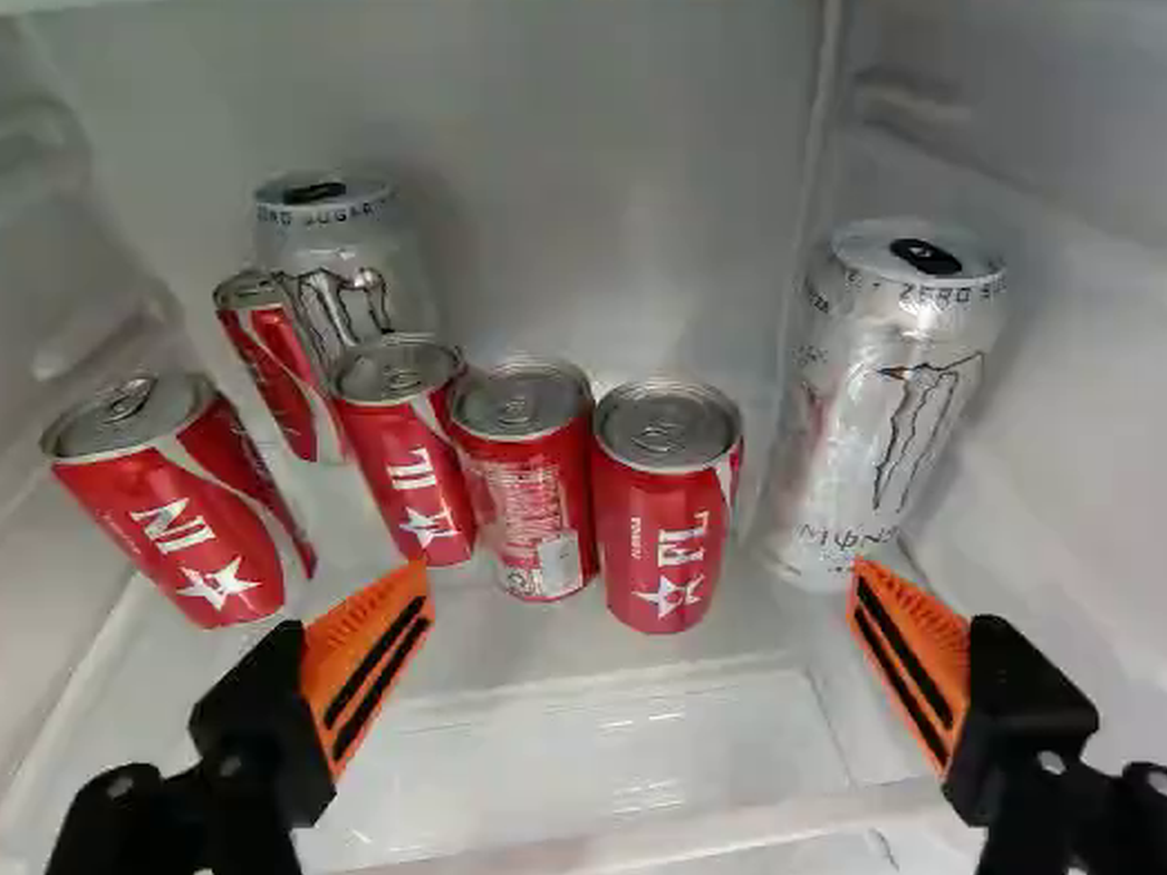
* **distance between the leaning can @ 177,498 and the end red can @ 666,516:** 18 cm
* **the small back can @ 282,362/the big silver can @ 882,402 farther from lens:** the small back can
* **distance camera to the leaning can @ 177,498:** 19 cm
* **the end red can @ 666,516 aperture needed:** 5 cm
